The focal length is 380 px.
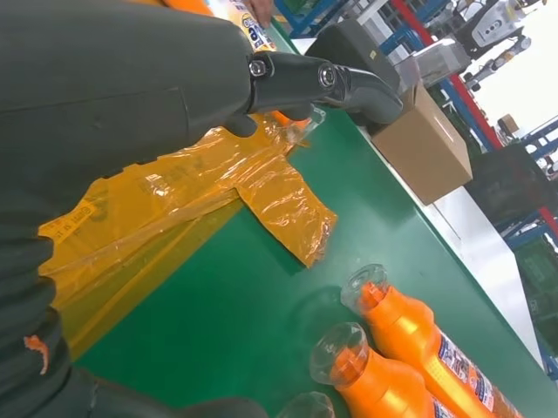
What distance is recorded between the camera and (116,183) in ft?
1.001

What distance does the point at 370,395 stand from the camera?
0.308 metres

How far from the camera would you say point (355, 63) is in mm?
741

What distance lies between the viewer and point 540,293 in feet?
7.390

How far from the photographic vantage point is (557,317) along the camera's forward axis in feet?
7.408
